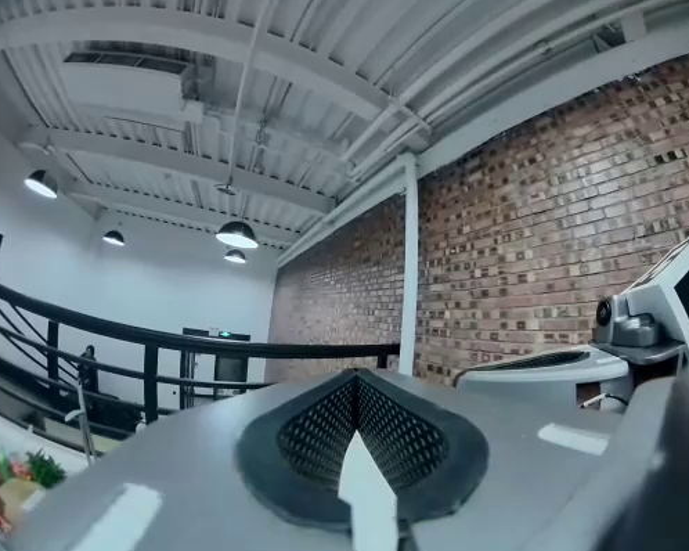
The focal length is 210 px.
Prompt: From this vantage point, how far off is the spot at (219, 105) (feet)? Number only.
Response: 5

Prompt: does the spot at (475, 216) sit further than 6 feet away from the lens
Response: no

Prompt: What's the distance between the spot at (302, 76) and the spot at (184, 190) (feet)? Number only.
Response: 11

